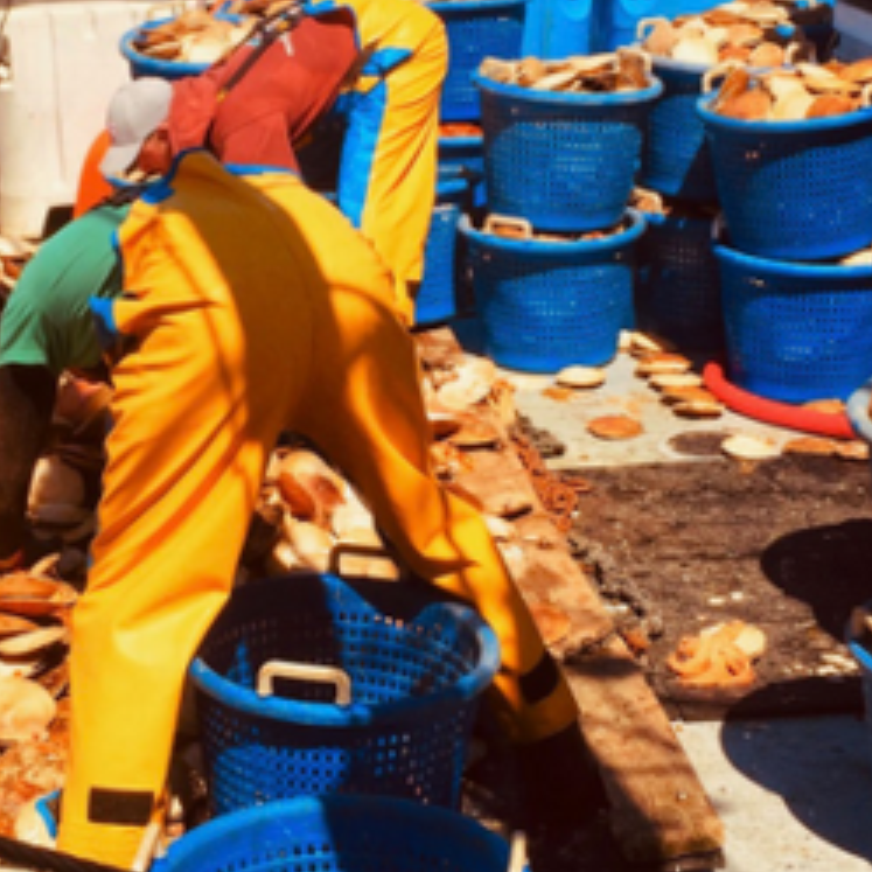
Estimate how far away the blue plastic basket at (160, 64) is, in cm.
602.3
